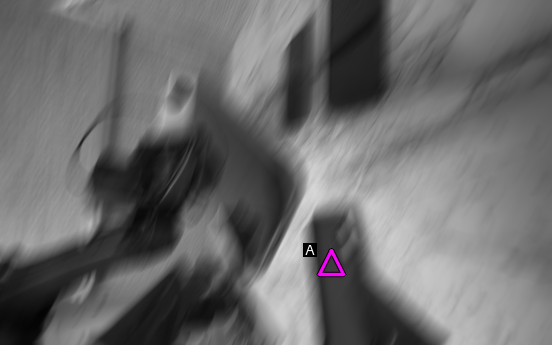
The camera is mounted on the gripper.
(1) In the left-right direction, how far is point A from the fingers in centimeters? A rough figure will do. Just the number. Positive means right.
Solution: 8
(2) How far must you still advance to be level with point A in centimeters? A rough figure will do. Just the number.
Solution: 9
